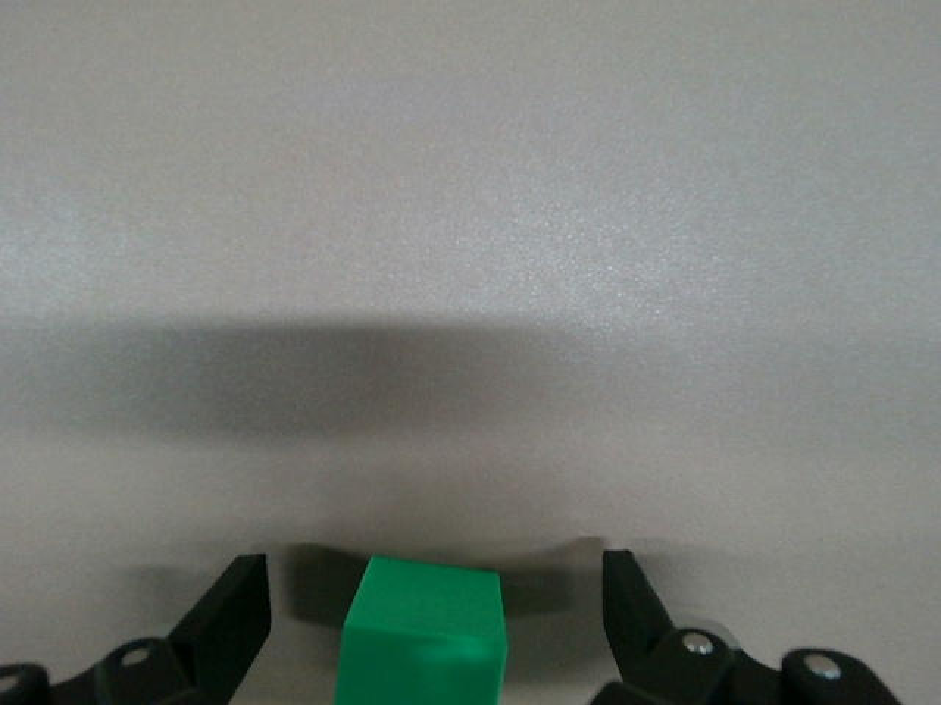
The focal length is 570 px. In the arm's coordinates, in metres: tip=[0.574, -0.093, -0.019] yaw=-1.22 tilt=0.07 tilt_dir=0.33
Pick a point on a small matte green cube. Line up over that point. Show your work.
Small matte green cube: pixel (427, 624)
Spot straight below the gripper: (436, 561)
Gap right in the image ≈ -0.001 m
Gap up in the image ≈ 0.001 m
Image right, in the arm's axes = (cos(yaw), sin(yaw)) = (cos(-1.22), sin(-1.22)) = (0.344, -0.939)
Image up, in the arm's axes = (-sin(yaw), cos(yaw)) = (0.939, 0.344)
Move = gap right × image right + gap up × image up = -0.001 × (0.344, -0.939) + 0.001 × (0.939, 0.344) = (0.001, 0.001) m
Goal = tip + move = (0.574, -0.093) + (0.001, 0.001) = (0.575, -0.092) m
Distance to move = √(0.001² + 0.001²) = 0.001 m
Lined up already (within 0.02 m)? 0.001 < 0.02, so yes
